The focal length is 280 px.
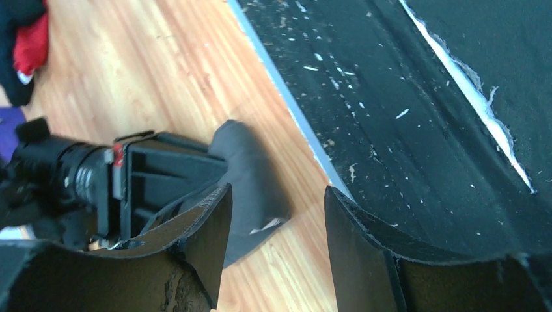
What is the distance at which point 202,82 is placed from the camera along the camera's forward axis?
26.6cm

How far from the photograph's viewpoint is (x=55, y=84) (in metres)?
0.43

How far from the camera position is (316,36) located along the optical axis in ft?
0.66

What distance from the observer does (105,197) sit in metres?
0.23

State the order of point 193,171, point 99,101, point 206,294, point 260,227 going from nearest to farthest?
point 206,294, point 260,227, point 193,171, point 99,101

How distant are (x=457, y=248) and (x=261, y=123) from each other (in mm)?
165

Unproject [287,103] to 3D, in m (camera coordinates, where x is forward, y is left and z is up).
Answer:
(0.234, -0.005, 0.046)

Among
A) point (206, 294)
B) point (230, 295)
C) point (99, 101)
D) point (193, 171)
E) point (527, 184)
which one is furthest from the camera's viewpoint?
point (99, 101)

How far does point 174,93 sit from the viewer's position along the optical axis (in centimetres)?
28.8

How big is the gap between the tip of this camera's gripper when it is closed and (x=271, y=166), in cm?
8.4

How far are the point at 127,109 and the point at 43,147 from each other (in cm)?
9.8

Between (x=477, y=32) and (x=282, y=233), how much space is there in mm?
191

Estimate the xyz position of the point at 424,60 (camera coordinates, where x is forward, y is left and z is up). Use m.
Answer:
(0.167, -0.086, 0.059)

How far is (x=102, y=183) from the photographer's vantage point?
0.757 feet

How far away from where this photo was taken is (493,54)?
0.15 meters

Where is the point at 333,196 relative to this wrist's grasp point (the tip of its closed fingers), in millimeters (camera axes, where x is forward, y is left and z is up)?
(-25, -24, 1)

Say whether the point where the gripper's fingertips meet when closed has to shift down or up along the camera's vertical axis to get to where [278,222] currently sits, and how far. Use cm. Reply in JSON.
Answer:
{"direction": "down", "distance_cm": 3.4}

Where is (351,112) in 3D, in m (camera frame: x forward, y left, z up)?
(0.214, -0.053, 0.035)

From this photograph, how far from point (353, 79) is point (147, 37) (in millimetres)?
233

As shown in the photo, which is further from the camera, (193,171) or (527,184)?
(193,171)

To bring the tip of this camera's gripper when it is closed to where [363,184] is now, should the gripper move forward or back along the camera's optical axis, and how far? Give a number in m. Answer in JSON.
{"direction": "forward", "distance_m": 0.060}

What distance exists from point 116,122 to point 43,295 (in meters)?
0.37

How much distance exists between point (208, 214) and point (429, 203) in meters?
0.14

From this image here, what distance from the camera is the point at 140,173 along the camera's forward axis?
231mm

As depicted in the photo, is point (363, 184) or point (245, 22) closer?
point (363, 184)

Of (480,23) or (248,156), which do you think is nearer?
(480,23)

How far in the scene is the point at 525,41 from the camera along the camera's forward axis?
0.458 feet
